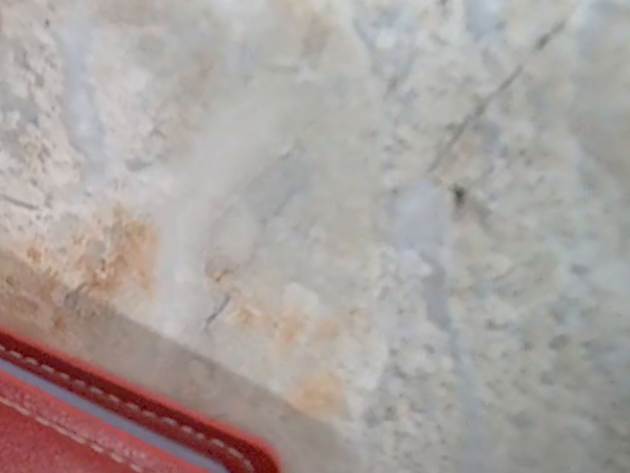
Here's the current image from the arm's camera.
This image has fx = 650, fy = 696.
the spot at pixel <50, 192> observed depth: 10cm.
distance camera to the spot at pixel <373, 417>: 9cm.
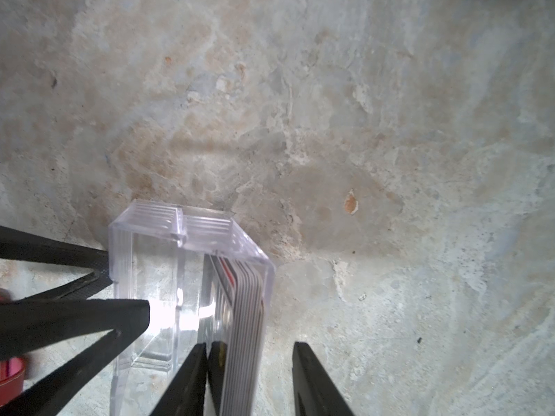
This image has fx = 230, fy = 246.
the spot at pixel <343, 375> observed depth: 15cm.
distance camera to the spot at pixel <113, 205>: 13cm.
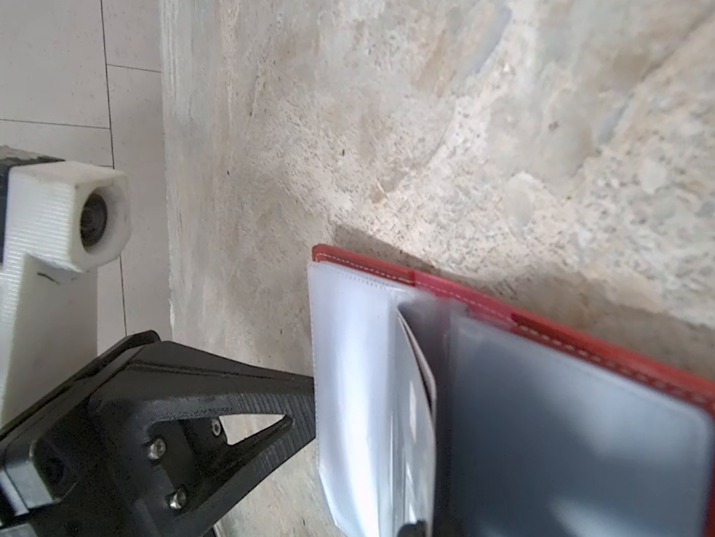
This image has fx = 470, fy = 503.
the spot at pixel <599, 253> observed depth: 8cm.
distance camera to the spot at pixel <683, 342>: 7cm.
